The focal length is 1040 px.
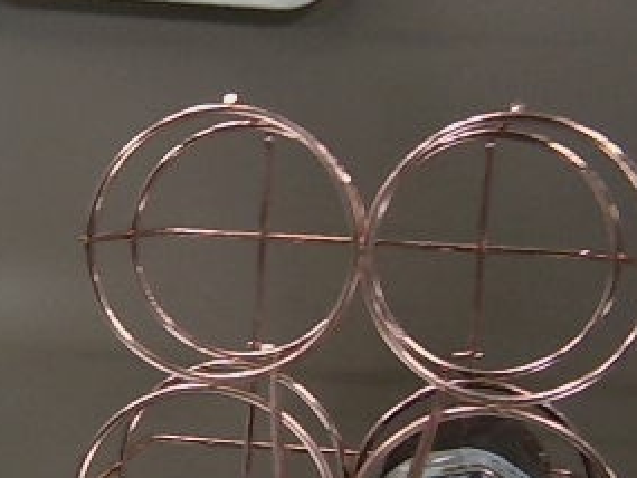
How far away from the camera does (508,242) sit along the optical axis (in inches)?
21.19

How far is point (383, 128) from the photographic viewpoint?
54.7 cm

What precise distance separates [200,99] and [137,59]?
0.041 meters

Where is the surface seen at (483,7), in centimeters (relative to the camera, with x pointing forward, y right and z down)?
(54.7, 8.3, -11.8)

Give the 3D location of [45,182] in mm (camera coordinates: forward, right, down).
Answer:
(558, -149, -31)

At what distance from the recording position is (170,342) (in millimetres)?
546

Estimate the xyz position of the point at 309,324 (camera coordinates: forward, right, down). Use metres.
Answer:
(0.542, -0.005, 0.045)

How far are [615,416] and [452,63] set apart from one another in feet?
0.636

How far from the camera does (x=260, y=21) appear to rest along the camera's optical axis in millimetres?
555

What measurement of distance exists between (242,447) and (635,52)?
280 millimetres

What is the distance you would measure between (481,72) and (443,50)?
0.88 inches

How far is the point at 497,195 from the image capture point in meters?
0.541

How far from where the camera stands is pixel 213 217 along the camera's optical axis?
21.65 inches

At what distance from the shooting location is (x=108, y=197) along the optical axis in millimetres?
556

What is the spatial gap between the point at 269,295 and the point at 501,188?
13.0cm

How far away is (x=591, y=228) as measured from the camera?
536mm

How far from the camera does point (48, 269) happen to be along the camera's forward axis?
0.555 m

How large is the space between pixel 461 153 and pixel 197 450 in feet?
0.675
